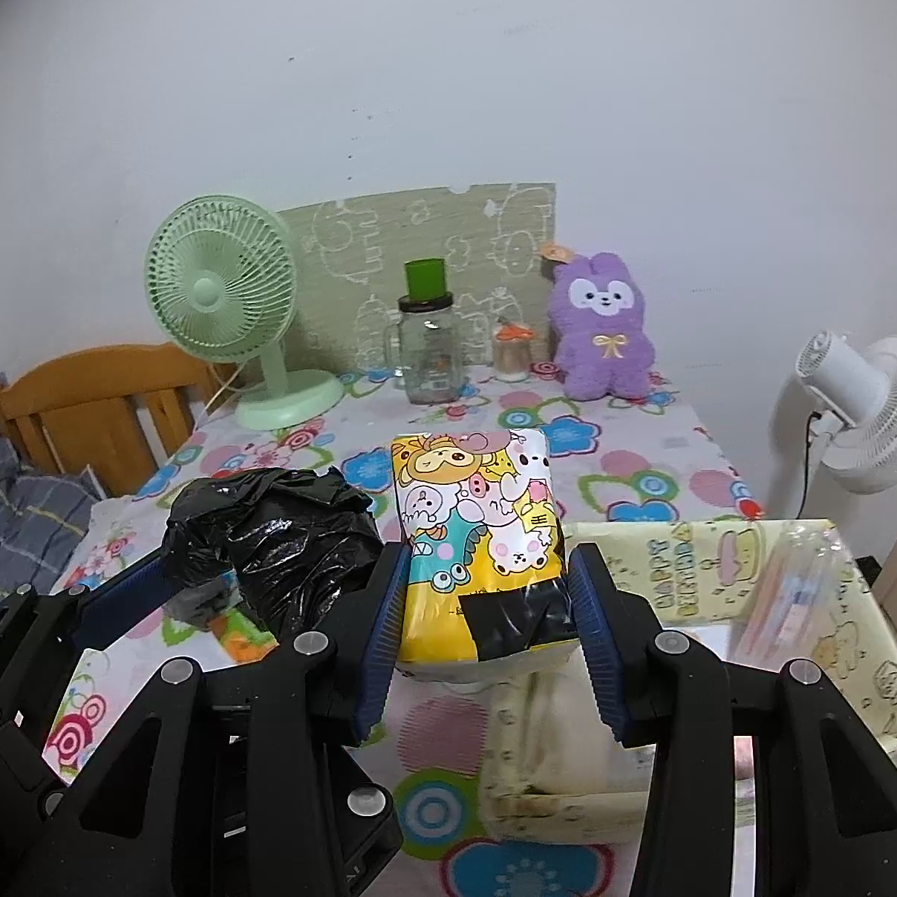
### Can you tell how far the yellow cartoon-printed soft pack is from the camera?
12.5 centimetres

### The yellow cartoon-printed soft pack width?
4.2 centimetres

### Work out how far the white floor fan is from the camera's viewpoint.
54.4 centimetres

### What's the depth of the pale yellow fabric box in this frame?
20.7 centimetres

